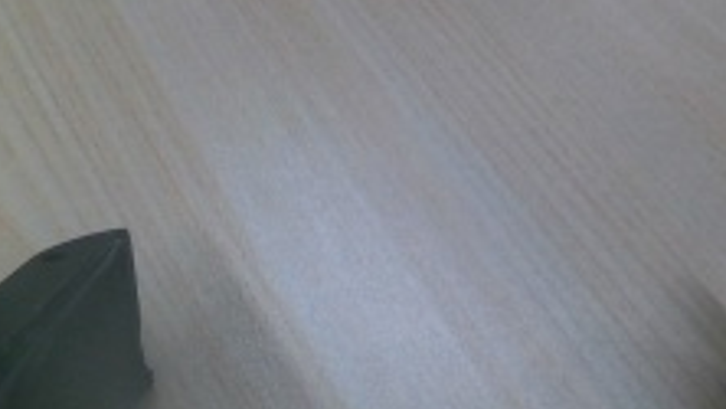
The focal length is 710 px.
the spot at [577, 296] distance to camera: 10.6 cm
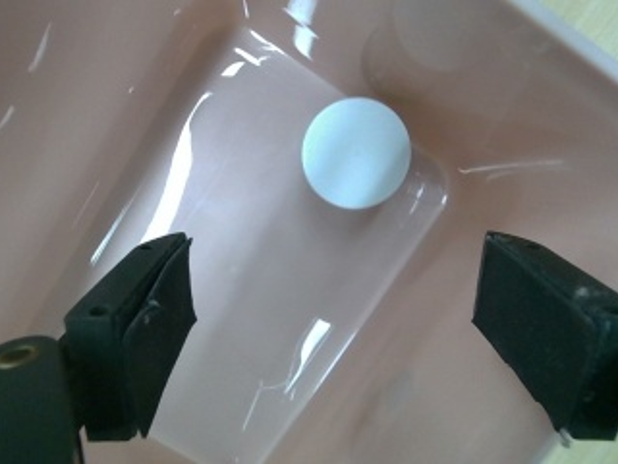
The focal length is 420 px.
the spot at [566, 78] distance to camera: 9.5 cm
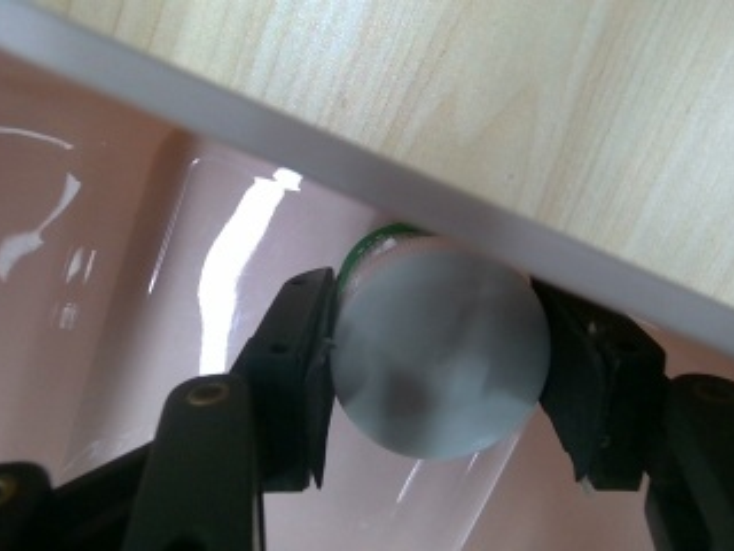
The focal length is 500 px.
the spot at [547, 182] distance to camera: 15.2 cm
